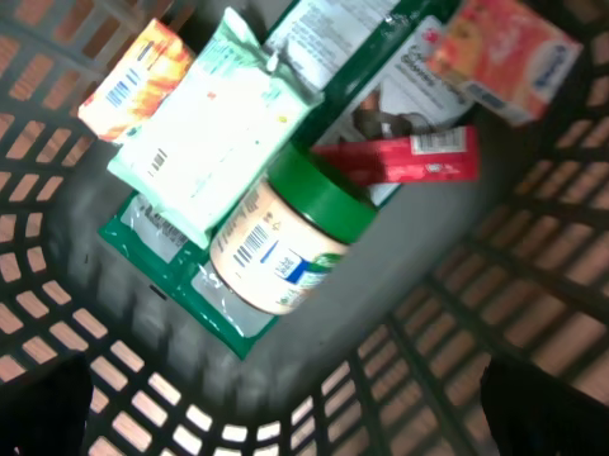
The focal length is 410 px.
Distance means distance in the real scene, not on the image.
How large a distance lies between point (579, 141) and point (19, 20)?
29.7 centimetres

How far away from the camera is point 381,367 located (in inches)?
9.77

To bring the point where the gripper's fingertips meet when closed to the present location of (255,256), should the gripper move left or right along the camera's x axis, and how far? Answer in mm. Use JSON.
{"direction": "left", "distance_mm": 20}

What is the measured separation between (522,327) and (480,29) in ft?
0.57

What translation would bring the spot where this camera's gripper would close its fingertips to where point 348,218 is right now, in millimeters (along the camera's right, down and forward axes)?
(29, -39, 122)

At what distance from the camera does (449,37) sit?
0.815ft

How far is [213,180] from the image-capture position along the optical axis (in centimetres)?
26.3

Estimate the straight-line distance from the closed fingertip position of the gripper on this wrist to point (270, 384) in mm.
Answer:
231

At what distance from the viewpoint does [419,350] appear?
231mm

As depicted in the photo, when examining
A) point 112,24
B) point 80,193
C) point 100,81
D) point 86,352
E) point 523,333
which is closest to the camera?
point 523,333

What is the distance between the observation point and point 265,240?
0.22m

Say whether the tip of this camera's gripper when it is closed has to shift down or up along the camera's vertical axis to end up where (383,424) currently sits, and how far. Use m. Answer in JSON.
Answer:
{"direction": "down", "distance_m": 0.066}

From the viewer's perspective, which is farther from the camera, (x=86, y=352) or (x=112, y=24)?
(x=86, y=352)

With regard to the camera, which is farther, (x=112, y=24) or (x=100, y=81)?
(x=100, y=81)

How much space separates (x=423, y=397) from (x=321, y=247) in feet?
0.29

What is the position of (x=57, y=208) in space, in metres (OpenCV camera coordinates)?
(-0.181, -0.014, 0.290)

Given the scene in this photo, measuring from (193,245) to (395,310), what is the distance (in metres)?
0.14

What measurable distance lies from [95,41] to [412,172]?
0.652ft

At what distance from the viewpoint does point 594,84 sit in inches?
10.27

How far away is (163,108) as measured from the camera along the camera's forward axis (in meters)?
0.25

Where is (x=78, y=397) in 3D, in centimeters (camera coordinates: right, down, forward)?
(-5.3, 3.9, 9.2)

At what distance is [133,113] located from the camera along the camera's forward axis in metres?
0.24

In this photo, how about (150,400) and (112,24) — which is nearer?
(112,24)

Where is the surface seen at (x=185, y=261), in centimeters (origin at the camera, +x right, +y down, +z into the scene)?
(-8.5, 2.4, 28.9)

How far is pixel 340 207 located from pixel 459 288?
0.295 ft

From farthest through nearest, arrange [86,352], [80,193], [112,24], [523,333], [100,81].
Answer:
[80,193], [86,352], [100,81], [112,24], [523,333]

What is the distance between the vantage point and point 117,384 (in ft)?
0.86
